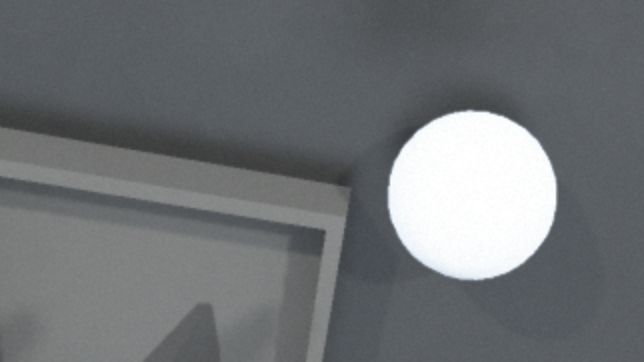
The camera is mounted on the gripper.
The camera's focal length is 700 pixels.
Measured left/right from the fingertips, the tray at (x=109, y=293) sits 15 cm to the left.
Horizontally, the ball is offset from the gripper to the right.
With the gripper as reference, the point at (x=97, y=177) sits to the left.
